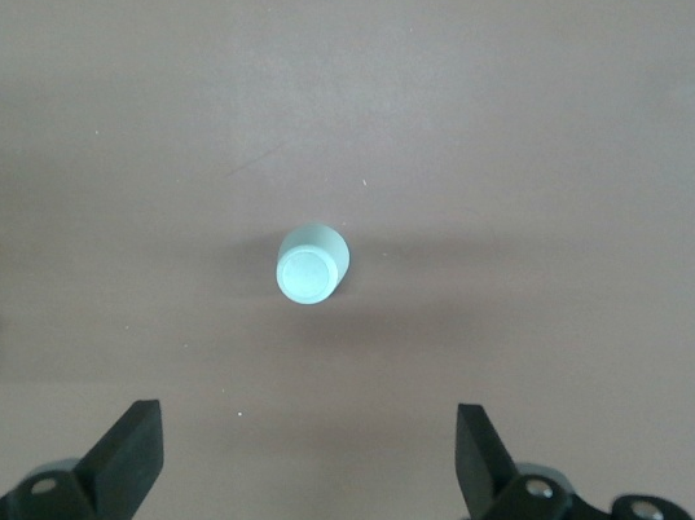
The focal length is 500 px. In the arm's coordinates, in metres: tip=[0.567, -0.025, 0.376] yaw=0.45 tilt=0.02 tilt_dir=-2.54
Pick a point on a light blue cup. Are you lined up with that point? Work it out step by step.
Light blue cup: pixel (313, 256)
Going straight down, the gripper lands at: (340, 254)
Offset right in the picture: about -0.022 m
Offset up in the picture: about 0.004 m
Picture right, in the arm's axes = (cos(yaw), sin(yaw)) = (cos(0.45), sin(0.45)) = (0.900, 0.435)
Picture up, in the arm's axes = (-sin(yaw), cos(yaw)) = (-0.435, 0.900)
Move = offset right * picture right + offset up * picture up = -0.022 * (0.900, 0.435) + 0.004 * (-0.435, 0.900) = (-0.022, -0.006) m
New position = tip + move = (0.567, -0.025) + (-0.022, -0.006) = (0.545, -0.031) m
Length of the move = sqrt((-0.022)^2 + (-0.006)^2) = 0.023 m
Lined up (within 0.02 m)? 0.023 >= 0.02, so no
